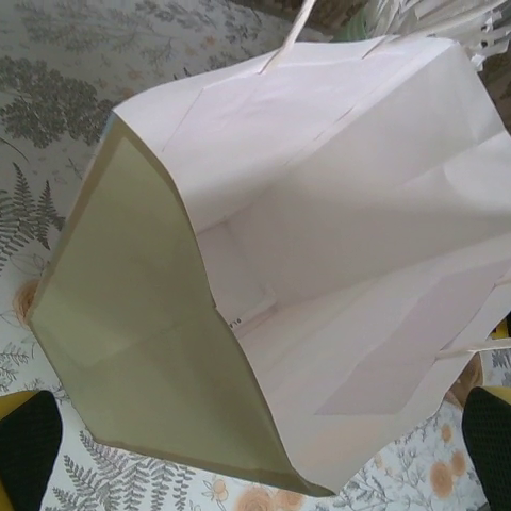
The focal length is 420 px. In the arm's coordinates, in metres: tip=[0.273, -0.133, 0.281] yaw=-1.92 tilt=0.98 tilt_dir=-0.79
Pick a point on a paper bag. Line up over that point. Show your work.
Paper bag: pixel (335, 180)
Going straight down, the gripper lands at: (64, 425)
Error right in the picture: about 0.136 m
Error up in the picture: about 0.164 m
Picture right, in the arm's axes = (cos(yaw), sin(yaw)) = (cos(-1.92), sin(-1.92)) = (-0.342, -0.940)
Picture up, in the arm's axes = (-sin(yaw), cos(yaw)) = (0.940, -0.342)
Move = error right * picture right + error up * picture up = 0.136 * (-0.342, -0.940) + 0.164 * (0.940, -0.342) = (0.108, -0.184) m
New position = tip + move = (0.273, -0.133) + (0.108, -0.184) = (0.381, -0.317) m
Length of the move = sqrt(0.108^2 + (-0.184)^2) = 0.213 m
Lined up before the move (within 0.02 m)? 0.213 >= 0.02, so no
